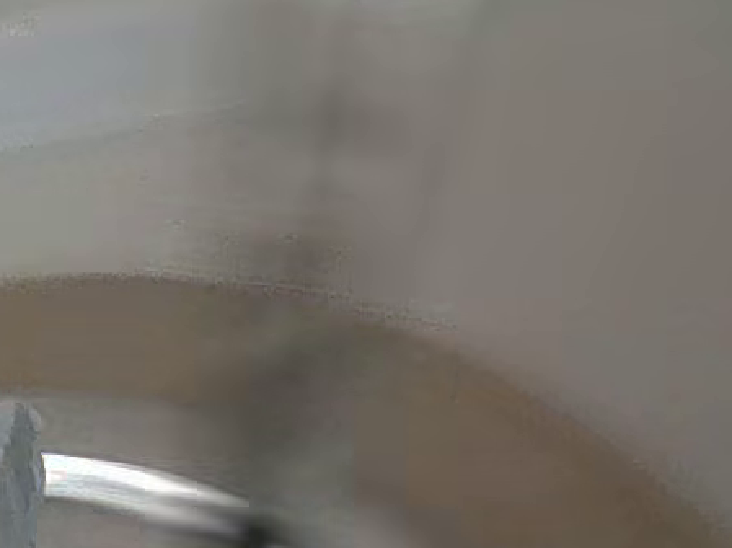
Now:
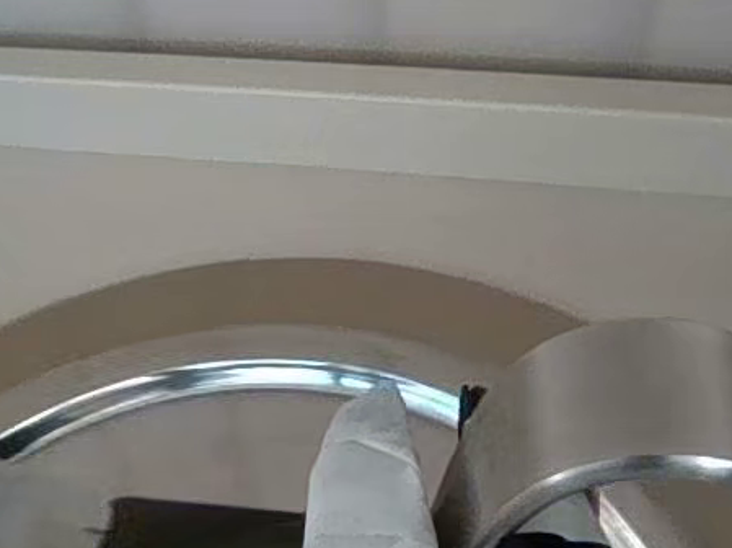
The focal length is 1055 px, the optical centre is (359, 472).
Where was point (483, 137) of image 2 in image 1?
[165, 56]
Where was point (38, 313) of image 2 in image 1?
out of view
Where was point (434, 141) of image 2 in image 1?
[104, 79]
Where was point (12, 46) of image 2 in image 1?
out of view
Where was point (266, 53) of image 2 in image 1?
out of view
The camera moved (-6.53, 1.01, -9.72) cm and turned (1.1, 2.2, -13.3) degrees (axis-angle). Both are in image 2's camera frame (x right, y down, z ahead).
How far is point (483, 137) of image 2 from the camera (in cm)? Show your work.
In image 1: (165, 56)
Lens distortion: small
Without the rotation = (165, 56) rotated by (-1.1, -2.2, 13.3) degrees = (224, 39)
Disparity in x = 224 - 483 = -259 px
Pixels from centre = 224 - 359 = -135 px
Depth = (focal length * move right - pixels from centre * move ahead) / disparity = (1055 * (-6.53) - (-135) * (-9.72)) / (-259) = (-6889.15 - 1312.2) / (-259) = -8201.35 / (-259) = 31.7 cm
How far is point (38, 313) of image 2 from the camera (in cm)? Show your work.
In image 1: out of view, so can't triangulate
Estimated depth: about 31.5 cm
